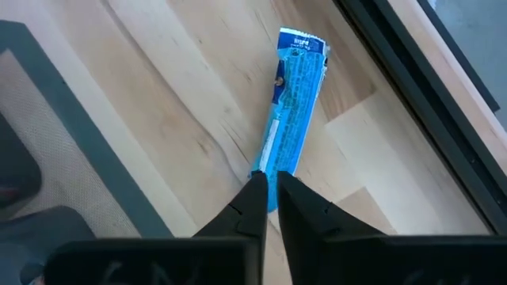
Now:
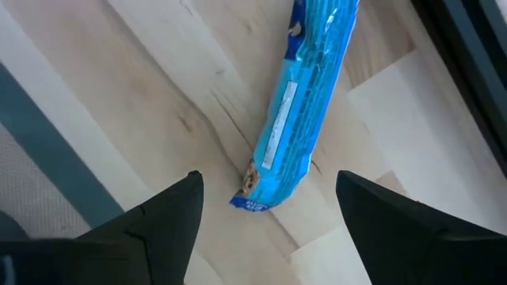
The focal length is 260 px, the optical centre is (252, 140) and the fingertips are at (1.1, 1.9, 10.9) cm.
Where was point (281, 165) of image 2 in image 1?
[269, 180]
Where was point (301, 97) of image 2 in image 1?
[282, 130]
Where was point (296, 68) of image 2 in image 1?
[279, 109]
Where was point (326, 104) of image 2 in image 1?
[303, 135]
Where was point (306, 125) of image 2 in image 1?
[287, 151]
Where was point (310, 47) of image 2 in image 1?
[288, 95]
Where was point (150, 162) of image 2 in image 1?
[178, 176]
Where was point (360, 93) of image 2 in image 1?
[335, 125]
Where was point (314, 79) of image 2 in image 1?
[291, 118]
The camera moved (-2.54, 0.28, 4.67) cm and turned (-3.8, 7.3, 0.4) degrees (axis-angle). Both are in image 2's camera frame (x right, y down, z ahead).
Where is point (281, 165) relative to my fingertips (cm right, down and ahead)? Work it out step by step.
Match in image 1: (269, 180)
Lens distortion: small
Corrected for the turn = (269, 180) rotated by (3.8, -7.3, -0.4) degrees = (236, 162)
Shift in x = 236 − 281 = -45 px
Pixels from centre = 236 − 252 = -16 px
Depth = (focal length × move right − pixels from centre × move ahead) ÷ shift = (260 × (-2.54) − (-16) × 4.67) ÷ (-45) = (-660.4 − (-74.72)) ÷ (-45) = -585.68 ÷ (-45) = 13.0 cm
Right of the camera = (x − centre x) × depth ÷ focal length = (281 − 252) × 13.0 ÷ 260 = 1.4 cm
Down from the camera = (y − centre y) × depth ÷ focal length = (165 − 140) × 13.0 ÷ 260 = 1.2 cm
From the fingertips = (right, down, depth) − fingertips = (1.4, 1.2, 13.0) − (1.1, 1.9, 10.9) = (0.3, -0.7, 2.1) cm
Between the fingers? no
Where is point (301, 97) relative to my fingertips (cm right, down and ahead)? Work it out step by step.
Match in image 1: (282, 130)
Lens distortion: small
Corrected for the turn = (282, 130) rotated by (3.8, -7.3, -0.4) degrees = (249, 113)
Shift in x = 249 − 301 = -52 px
Pixels from centre = 249 − 252 = -3 px
Depth = (focal length × move right − pixels from centre × move ahead) ÷ shift = (260 × (-2.54) − (-3) × 4.67) ÷ (-52) = (-660.4 − (-14.01)) ÷ (-52) = -646.39 ÷ (-52) = 12.4 cm
Right of the camera = (x − centre x) × depth ÷ focal length = (301 − 252) × 12.4 ÷ 260 = 2.3 cm
Down from the camera = (y − centre y) × depth ÷ focal length = (97 − 140) × 12.4 ÷ 260 = -2.1 cm
From the fingertips = (right, down, depth) − fingertips = (2.3, -2.1, 12.4) − (1.1, 1.9, 10.9) = (1.2, -4.0, 1.5) cm
Between the fingers? no
